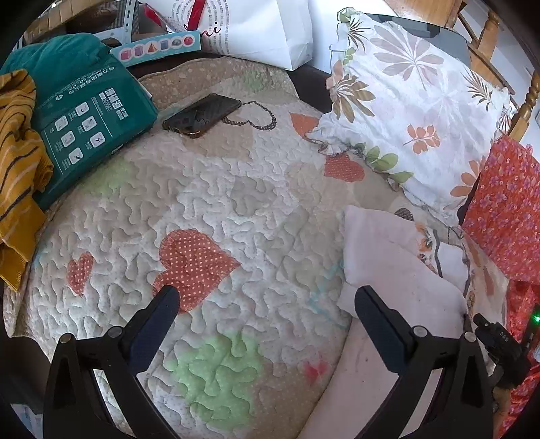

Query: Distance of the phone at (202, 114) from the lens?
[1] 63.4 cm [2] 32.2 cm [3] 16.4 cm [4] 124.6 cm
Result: [2]
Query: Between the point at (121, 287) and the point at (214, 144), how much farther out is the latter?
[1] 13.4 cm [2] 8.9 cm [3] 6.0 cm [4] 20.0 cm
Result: [1]
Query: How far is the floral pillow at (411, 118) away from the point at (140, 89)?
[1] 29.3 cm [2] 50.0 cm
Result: [2]
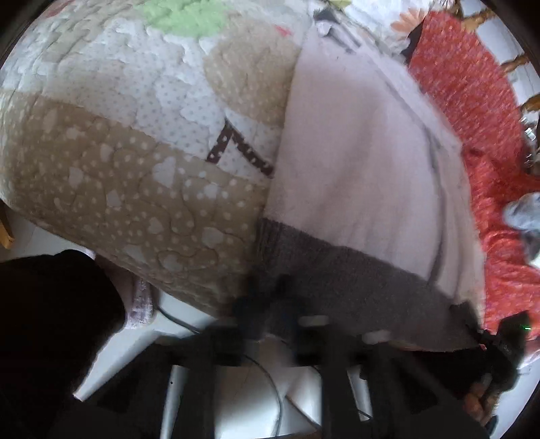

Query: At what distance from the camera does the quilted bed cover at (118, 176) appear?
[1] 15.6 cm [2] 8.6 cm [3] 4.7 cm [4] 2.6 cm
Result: [2]
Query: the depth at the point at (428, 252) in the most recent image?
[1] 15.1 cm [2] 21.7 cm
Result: [1]
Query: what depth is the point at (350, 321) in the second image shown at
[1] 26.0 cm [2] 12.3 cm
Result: [2]
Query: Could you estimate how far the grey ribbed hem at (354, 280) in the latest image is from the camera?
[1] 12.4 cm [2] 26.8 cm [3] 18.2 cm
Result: [1]
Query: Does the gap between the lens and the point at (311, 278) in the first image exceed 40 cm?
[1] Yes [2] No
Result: [2]
